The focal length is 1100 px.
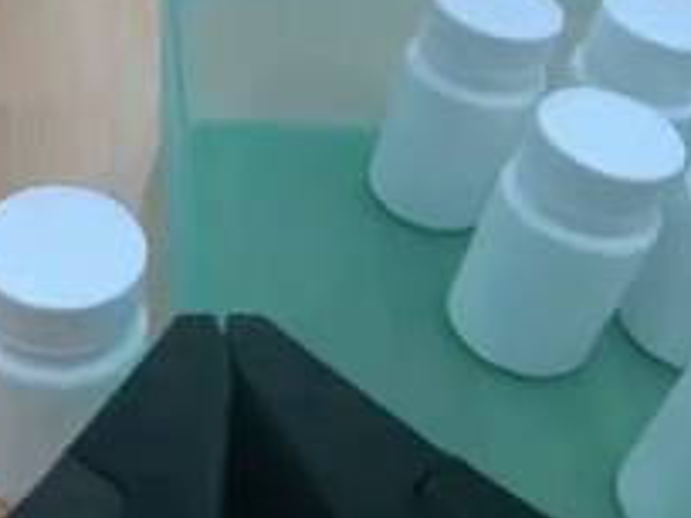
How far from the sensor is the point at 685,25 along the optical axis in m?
0.32

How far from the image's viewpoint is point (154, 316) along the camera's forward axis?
0.29 meters

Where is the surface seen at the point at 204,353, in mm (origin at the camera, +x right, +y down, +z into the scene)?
(-12, 8, 96)

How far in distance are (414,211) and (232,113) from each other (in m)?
0.07

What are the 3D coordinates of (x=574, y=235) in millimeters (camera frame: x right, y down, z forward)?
(52, -6, 277)

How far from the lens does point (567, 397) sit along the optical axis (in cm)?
30.9

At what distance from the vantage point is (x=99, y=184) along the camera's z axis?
32.8cm

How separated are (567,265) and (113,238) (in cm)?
11.7

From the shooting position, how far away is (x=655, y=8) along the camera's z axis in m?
0.32

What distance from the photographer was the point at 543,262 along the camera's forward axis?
28.3cm

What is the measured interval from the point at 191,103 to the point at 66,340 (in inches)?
6.31

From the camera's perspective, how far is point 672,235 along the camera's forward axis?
29.9cm

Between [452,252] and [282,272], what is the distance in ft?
0.18

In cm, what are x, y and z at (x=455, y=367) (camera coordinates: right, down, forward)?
(2.7, 2.8, 30.7)

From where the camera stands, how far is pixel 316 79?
1.182 feet

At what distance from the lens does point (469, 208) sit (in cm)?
33.8
